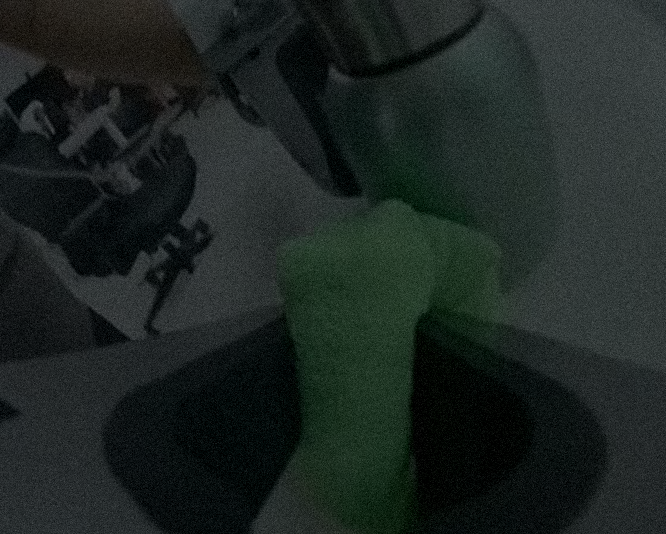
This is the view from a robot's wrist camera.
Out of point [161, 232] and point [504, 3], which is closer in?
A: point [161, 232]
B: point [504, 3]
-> B
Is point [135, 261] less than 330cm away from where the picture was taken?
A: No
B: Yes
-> B
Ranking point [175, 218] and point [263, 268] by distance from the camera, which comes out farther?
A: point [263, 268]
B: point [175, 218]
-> B
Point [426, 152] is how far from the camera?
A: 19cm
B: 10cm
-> B
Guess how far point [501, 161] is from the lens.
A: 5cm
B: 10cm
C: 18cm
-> B
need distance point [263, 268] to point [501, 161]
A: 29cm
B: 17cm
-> B
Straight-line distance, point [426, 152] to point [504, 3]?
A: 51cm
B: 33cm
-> B
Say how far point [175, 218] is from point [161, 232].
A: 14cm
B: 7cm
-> B
